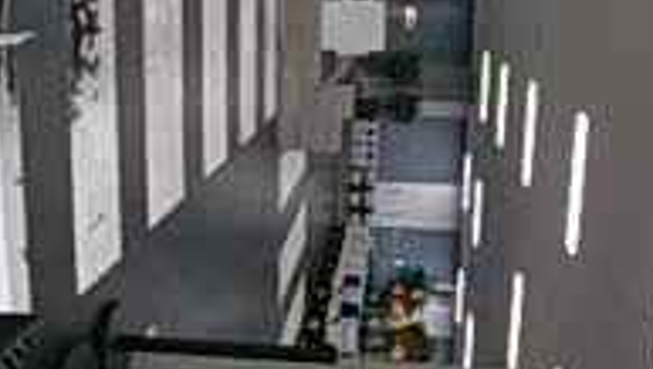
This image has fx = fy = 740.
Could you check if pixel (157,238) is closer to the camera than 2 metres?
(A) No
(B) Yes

A

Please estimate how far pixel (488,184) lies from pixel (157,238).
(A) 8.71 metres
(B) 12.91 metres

A

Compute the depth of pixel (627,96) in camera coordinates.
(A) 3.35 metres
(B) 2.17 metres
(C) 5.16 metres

C

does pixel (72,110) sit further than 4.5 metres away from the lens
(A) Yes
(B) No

B

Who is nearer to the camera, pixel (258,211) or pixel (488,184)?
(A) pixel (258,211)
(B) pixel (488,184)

A

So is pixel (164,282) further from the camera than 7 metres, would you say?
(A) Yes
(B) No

B

